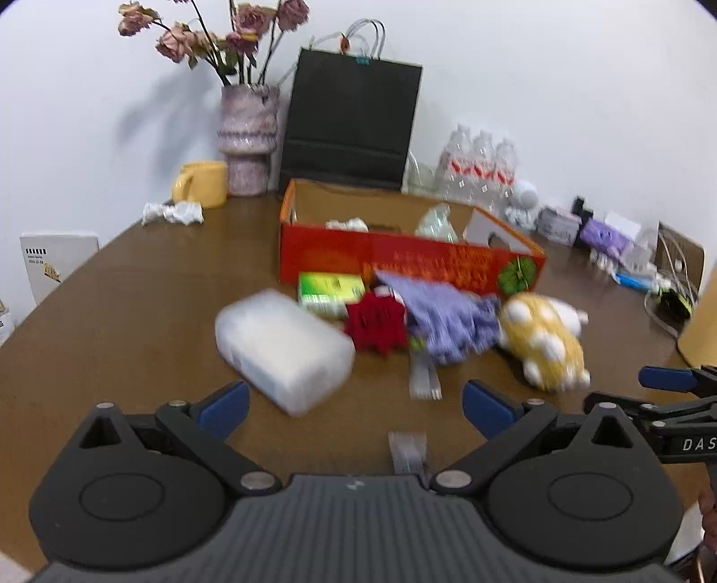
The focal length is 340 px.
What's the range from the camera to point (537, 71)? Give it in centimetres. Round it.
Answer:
63 cm
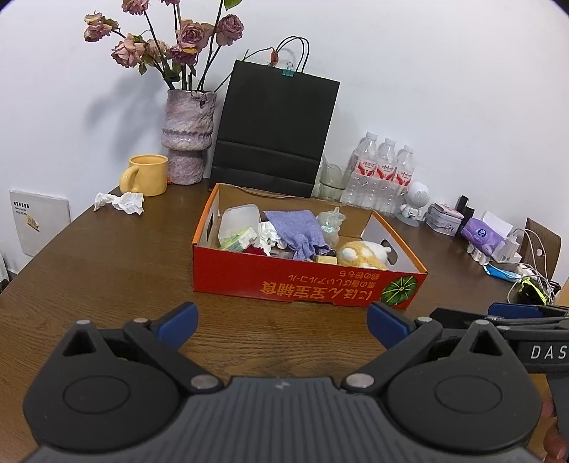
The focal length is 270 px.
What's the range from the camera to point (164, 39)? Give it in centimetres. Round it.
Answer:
53 cm
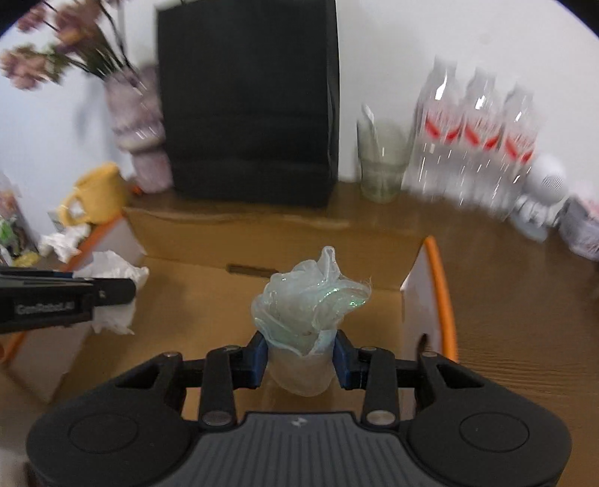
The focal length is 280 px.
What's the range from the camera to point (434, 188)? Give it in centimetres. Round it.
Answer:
39 cm
